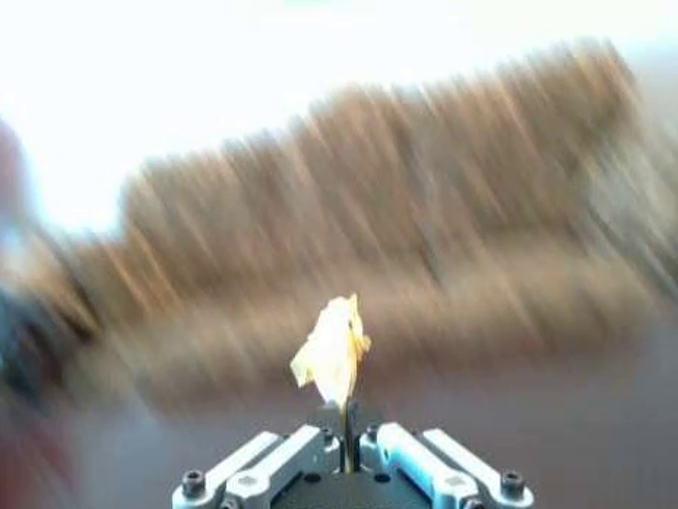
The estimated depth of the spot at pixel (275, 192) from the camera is 1.890 m.
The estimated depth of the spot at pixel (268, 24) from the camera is 2.123 m.
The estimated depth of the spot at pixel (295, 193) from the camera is 1.879 m.
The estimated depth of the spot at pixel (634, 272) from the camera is 1.303 m.
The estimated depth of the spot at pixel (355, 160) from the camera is 1.845 m.
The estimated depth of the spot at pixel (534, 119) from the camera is 1.716 m.
